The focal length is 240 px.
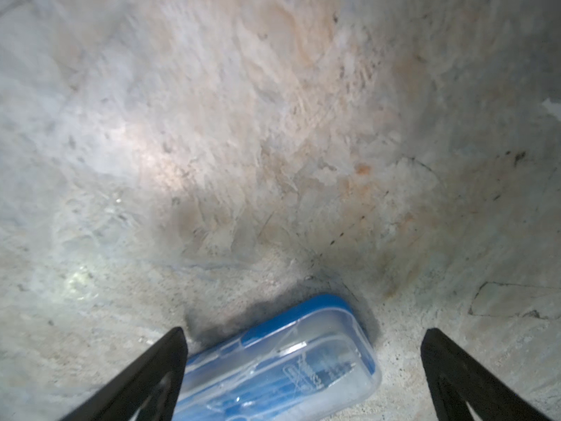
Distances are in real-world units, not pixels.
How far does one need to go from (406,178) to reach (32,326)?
0.150 m

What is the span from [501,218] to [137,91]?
0.137 metres

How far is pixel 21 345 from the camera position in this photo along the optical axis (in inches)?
4.03

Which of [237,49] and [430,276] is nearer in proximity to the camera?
[237,49]

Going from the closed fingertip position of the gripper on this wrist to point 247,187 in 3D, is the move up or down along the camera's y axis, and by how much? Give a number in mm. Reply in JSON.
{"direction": "up", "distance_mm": 57}

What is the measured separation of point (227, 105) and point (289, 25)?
0.027 meters

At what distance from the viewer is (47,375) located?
10.9 cm

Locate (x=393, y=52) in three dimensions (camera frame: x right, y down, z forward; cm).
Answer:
(3.4, -4.4, 6.7)

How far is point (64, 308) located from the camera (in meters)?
0.096

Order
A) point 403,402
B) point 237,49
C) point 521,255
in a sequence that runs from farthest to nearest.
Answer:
point 403,402 > point 521,255 > point 237,49

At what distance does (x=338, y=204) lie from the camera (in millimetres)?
86

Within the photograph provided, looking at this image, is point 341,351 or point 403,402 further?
point 403,402

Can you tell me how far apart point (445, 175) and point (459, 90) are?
0.027m

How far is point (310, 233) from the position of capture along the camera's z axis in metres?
0.090

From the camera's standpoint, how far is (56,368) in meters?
0.108

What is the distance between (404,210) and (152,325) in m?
0.110

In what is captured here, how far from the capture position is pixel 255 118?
7.3cm

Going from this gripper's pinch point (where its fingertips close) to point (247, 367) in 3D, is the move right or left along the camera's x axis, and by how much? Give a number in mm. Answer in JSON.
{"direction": "left", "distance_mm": 22}

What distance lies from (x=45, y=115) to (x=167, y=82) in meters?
0.034

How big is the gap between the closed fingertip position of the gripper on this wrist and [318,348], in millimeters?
11

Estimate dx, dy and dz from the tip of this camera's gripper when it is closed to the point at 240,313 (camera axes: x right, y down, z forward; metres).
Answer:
(-0.025, -0.009, 0.006)

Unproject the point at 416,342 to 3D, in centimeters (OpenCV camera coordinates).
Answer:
(6.9, 6.3, 11.5)

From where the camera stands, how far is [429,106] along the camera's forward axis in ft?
0.241

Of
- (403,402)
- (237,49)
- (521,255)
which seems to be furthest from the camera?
(403,402)

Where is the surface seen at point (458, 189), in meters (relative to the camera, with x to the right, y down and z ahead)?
(0.068, -0.008, 0.085)

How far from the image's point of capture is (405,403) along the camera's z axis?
0.135 meters

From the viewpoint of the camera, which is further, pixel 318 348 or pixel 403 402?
pixel 403 402
